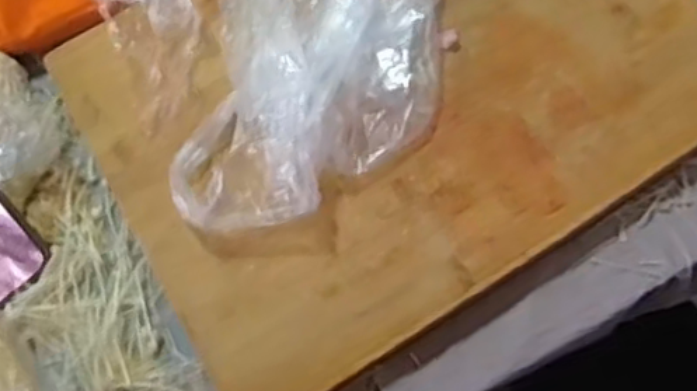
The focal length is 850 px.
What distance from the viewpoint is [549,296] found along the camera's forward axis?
50.3 centimetres

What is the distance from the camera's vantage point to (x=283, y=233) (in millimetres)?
503

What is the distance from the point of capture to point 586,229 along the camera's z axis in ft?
1.632

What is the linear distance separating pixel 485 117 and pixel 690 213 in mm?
134

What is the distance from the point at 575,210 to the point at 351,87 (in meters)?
0.150

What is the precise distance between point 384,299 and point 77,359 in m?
0.184

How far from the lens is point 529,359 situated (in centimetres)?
49.0

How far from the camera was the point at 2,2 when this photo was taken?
1.789 feet

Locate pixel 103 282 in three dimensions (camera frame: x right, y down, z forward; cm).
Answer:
(-14.8, 5.2, 52.6)

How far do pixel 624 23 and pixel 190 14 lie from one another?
0.891 feet

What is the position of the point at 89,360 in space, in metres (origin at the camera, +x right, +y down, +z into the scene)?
(-0.151, 0.095, 0.510)

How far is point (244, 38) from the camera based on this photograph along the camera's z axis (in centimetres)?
52.8

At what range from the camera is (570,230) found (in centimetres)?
49.3

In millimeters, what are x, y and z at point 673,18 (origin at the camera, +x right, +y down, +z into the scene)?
(202, -109, 519)

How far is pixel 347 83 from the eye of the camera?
0.513m

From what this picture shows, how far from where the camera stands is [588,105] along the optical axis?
0.514 meters

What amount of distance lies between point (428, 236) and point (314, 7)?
0.156m

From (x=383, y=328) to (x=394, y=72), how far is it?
0.498 ft
